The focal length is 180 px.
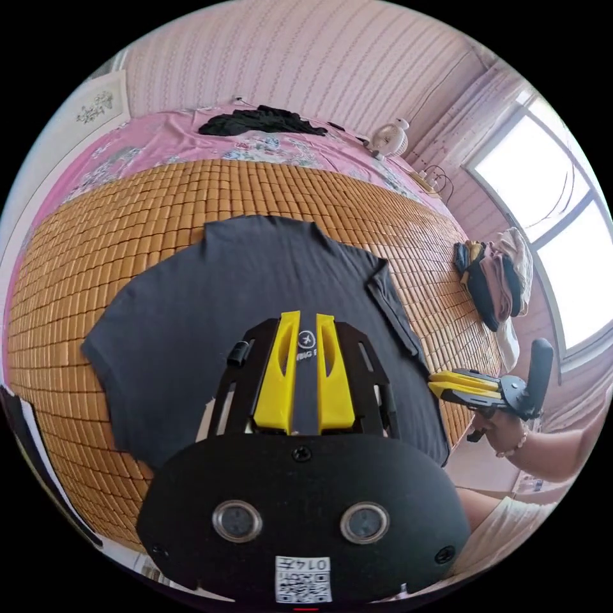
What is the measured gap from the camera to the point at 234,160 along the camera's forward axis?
403 millimetres

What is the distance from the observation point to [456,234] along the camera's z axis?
87.7cm

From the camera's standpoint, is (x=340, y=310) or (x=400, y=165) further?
(x=400, y=165)

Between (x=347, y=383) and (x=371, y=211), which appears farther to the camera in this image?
(x=371, y=211)

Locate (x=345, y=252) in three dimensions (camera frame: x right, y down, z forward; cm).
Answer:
(8.3, -13.6, 38.6)

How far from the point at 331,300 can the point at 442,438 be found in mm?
435

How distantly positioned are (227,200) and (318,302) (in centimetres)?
30.7

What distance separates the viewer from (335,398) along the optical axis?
0.068 meters

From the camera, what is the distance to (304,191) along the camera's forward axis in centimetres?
43.8

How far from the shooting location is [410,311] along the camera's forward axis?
0.401m

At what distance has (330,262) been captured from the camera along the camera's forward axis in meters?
0.358

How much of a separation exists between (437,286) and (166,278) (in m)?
0.706

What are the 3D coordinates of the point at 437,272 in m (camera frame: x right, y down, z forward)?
(0.462, -0.143, 0.538)

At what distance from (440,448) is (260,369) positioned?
19.68 inches

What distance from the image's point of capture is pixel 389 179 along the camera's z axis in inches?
29.79

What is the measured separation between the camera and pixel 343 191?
0.509 m

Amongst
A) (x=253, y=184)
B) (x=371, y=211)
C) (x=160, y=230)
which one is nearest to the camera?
(x=160, y=230)

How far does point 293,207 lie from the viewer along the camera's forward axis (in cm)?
39.2

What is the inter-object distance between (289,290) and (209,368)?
17.5cm

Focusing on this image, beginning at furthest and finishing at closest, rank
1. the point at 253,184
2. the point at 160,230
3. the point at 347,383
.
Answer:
the point at 253,184 > the point at 160,230 > the point at 347,383

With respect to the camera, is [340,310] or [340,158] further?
[340,158]

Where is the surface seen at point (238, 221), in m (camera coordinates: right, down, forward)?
(-0.135, -0.176, 0.306)

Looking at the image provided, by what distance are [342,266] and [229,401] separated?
1.136 feet
